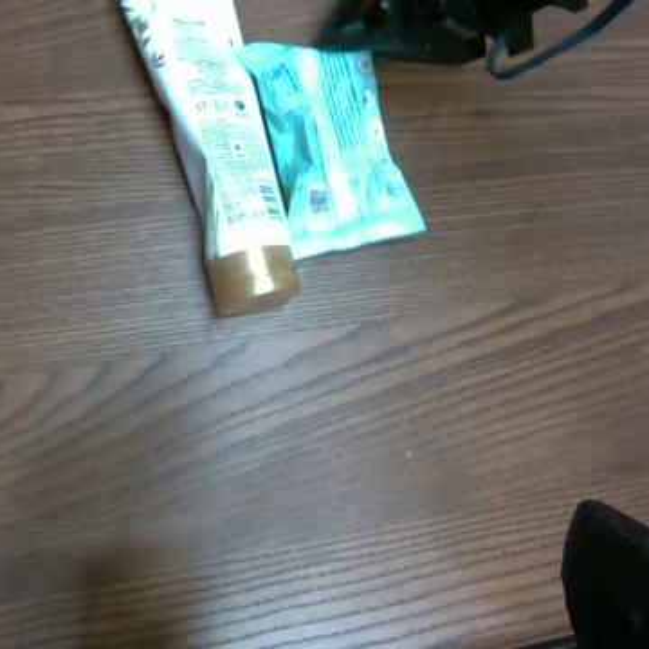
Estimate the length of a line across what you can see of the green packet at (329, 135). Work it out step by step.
Real size ≈ 12.0 cm
Edge pixels: (305, 47), (360, 245)
Apparent size = sqrt((360 - 305)^2 + (245 - 47)^2) = 205 px
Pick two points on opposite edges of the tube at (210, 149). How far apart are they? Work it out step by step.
Real size ≈ 4.9 cm
Edge pixels: (180, 159), (264, 133)
Apparent size = sqrt((264 - 180)^2 + (159 - 133)^2) = 88 px
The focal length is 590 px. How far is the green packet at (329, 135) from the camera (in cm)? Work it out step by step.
Distance from the camera = focal length * real size / apparent size = 590 * 12.0 / 205 = 34.5 cm
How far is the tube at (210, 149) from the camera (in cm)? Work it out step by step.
Distance from the camera = focal length * real size / apparent size = 590 * 4.9 / 88 = 32.9 cm
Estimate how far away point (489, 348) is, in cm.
36.4
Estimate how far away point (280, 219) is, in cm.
31.6
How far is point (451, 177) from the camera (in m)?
0.372
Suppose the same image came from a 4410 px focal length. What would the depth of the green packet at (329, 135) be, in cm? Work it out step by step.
Distance from the camera = focal length * real size / apparent size = 4410 * 12.0 / 205 = 258.1 cm
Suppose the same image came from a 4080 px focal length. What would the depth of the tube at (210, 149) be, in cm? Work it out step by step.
Distance from the camera = focal length * real size / apparent size = 4080 * 4.9 / 88 = 227.2 cm
